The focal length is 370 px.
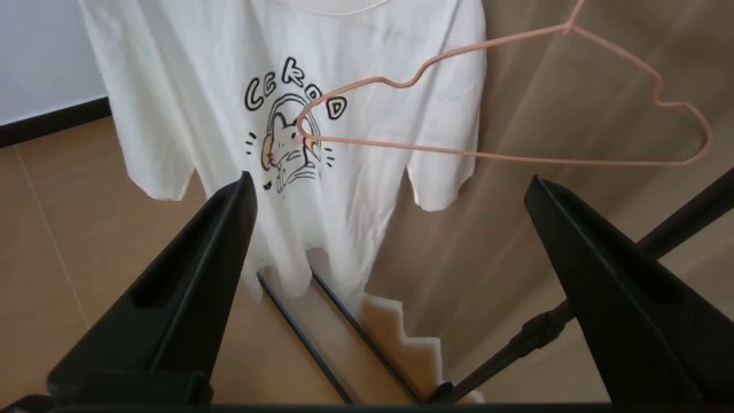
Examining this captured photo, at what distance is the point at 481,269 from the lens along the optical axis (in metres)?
0.895

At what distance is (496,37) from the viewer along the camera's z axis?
506mm

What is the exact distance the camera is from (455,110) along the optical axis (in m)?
0.552

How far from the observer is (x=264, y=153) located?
0.548 m

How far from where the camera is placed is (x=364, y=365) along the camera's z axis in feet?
3.881

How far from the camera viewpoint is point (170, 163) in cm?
50.7

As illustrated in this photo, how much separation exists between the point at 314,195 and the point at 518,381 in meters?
0.777

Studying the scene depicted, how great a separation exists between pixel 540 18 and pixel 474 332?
0.804 meters

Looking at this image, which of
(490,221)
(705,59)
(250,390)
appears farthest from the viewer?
(250,390)

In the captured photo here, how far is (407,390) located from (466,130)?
899 mm

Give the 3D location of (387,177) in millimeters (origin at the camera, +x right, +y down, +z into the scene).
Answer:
(40, -55, 686)

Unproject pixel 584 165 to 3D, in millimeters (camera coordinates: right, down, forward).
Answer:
(325, -61, 546)

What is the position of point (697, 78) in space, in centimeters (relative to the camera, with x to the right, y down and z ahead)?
(35.1, -13.6, 38.5)

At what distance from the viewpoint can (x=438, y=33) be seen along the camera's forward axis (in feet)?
1.531

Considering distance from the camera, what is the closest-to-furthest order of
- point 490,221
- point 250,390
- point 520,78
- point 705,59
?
1. point 705,59
2. point 520,78
3. point 490,221
4. point 250,390

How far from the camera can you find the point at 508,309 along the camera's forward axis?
0.835 meters

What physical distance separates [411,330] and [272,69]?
0.987 meters

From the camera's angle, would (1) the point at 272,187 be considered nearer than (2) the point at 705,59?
No

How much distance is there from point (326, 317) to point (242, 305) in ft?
0.932

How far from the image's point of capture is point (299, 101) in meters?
0.506

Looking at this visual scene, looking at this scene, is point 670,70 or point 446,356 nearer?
point 670,70

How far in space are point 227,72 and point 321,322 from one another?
97.9cm

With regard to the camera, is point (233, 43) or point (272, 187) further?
point (272, 187)
